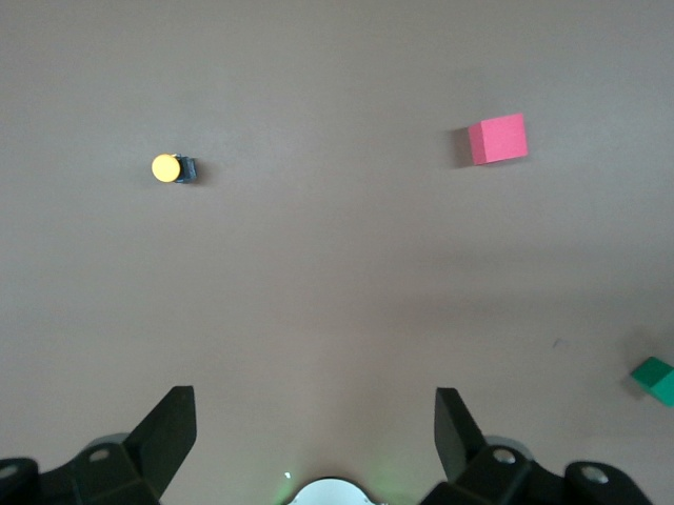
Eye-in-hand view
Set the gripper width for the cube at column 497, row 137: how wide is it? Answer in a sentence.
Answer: The cube at column 497, row 137 measures 7.5 centimetres across.
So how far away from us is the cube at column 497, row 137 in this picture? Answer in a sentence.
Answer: The camera is separated from the cube at column 497, row 137 by 57.2 centimetres.
